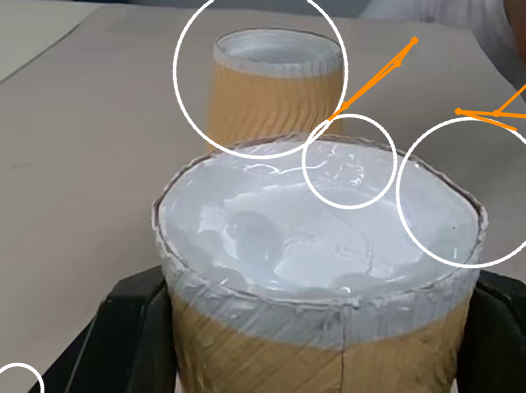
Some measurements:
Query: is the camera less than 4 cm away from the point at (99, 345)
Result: no
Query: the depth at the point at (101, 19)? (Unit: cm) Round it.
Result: 57 cm
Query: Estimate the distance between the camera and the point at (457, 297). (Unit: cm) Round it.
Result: 8 cm
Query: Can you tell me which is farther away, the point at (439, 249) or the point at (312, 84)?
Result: the point at (312, 84)
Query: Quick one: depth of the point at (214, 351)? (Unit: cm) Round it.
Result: 8 cm
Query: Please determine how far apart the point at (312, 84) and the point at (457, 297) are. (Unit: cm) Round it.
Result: 15 cm
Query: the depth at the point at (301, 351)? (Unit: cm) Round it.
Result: 7 cm
